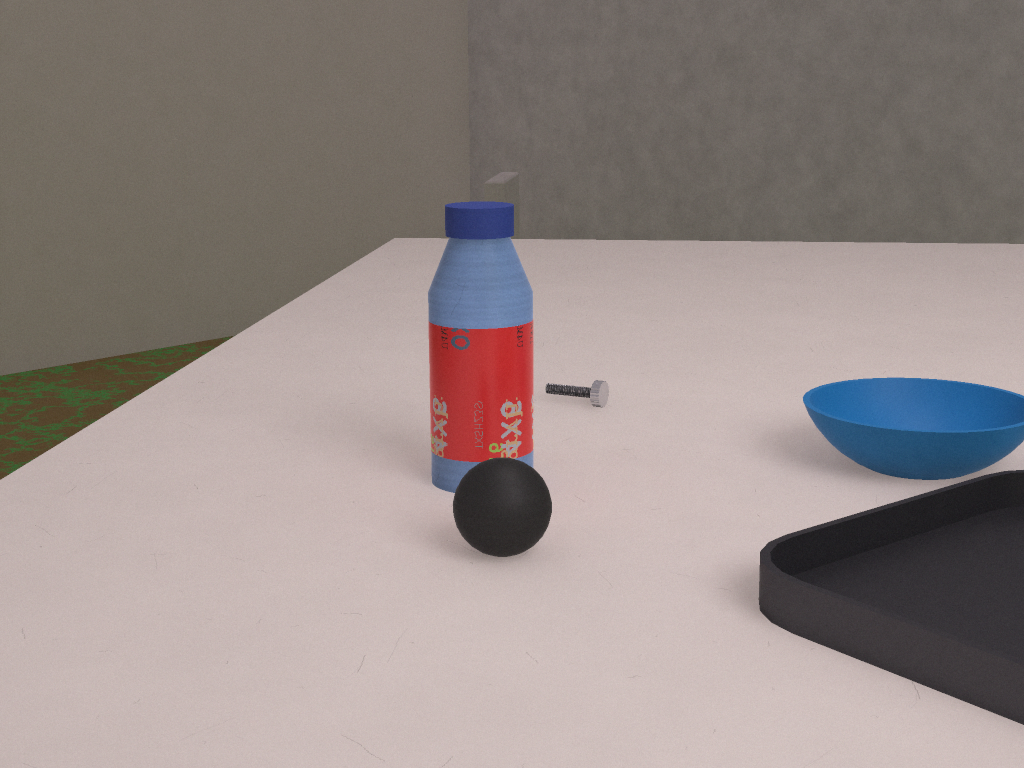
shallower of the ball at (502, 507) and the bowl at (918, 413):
the ball
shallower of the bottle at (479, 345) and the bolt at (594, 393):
the bottle
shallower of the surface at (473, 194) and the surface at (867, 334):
the surface at (867, 334)
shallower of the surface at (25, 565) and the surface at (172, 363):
the surface at (25, 565)
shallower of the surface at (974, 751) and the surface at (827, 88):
the surface at (974, 751)
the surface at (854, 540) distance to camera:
56.2cm
